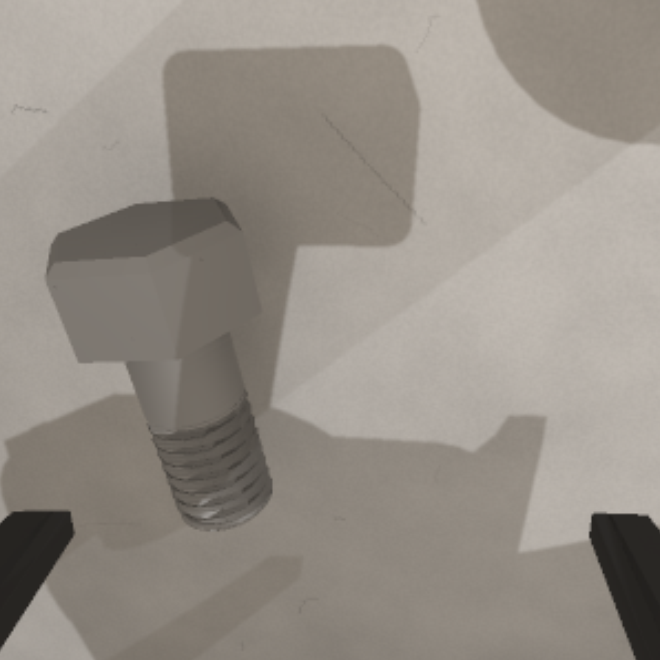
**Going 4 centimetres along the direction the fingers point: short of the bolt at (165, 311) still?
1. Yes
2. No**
2

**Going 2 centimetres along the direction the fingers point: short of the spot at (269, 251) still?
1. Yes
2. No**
1

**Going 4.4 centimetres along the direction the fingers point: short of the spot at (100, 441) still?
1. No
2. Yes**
2

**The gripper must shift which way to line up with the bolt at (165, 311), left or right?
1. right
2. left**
2

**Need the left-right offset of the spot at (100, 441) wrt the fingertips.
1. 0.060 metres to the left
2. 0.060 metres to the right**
1

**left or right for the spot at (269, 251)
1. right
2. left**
2

